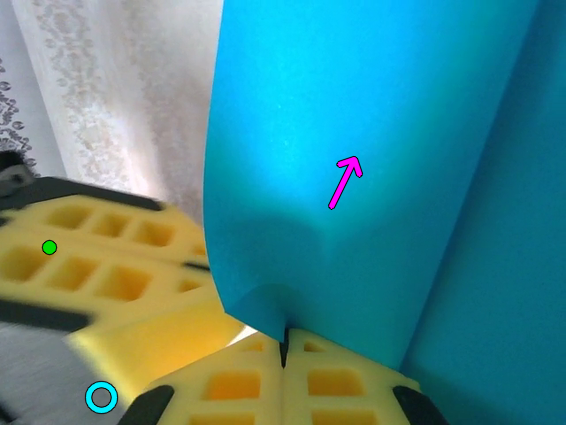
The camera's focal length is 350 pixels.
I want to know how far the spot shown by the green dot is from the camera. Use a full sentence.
As far as I can tell, the spot shown by the green dot is 85 mm from the camera.
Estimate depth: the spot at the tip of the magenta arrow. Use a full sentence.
The image puts the spot at the tip of the magenta arrow at a depth of 59 mm.
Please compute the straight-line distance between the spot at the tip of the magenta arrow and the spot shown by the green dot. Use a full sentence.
Measured in 3D, the distance from the spot at the tip of the magenta arrow to the spot shown by the green dot is 76 mm.
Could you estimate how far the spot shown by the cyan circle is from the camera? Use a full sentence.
The range from the camera to the spot shown by the cyan circle is 79 mm.
